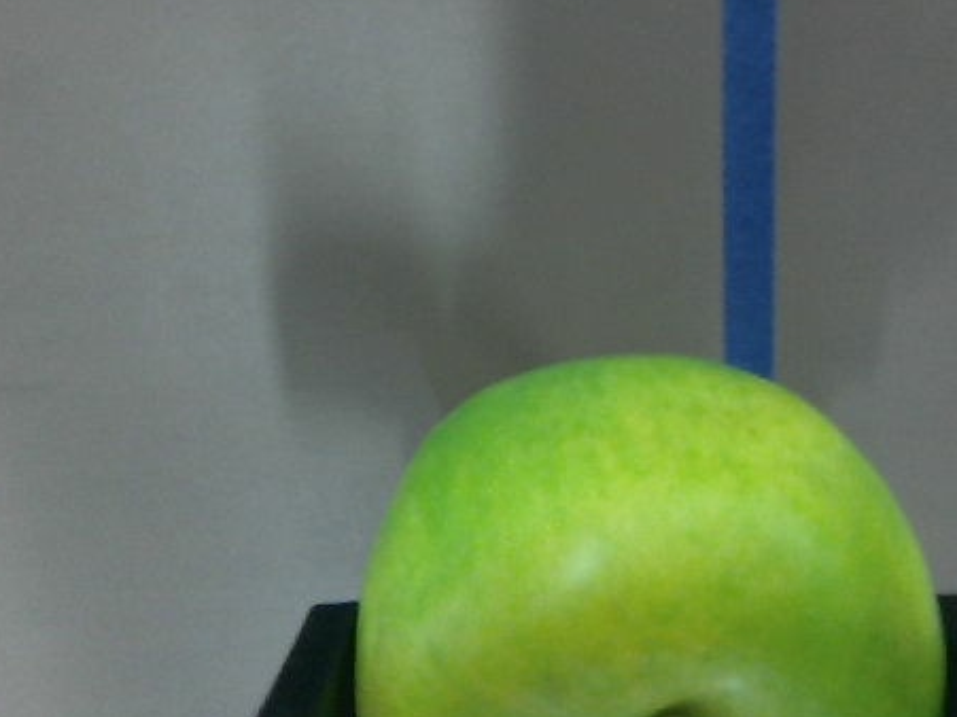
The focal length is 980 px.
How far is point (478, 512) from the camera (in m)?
0.129
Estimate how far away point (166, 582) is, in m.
0.203
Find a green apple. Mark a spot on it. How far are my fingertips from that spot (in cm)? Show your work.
Where the fingertips would meet: pixel (631, 628), depth ~ 16.0 cm
Green apple: pixel (641, 573), depth ~ 12.2 cm
Ahead = object depth - fingertip depth = 12.2 - 16.0 = -3.8 cm
Right of the fingertips ~ -0.2 cm
Down from the fingertips ~ -2.0 cm
Distance = sqrt(ahead**2 + right**2 + down**2) = sqrt((-3.8)**2 + (-0.2)**2 + (-2.0)**2) = 4.3 cm
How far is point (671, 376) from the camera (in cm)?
14.4
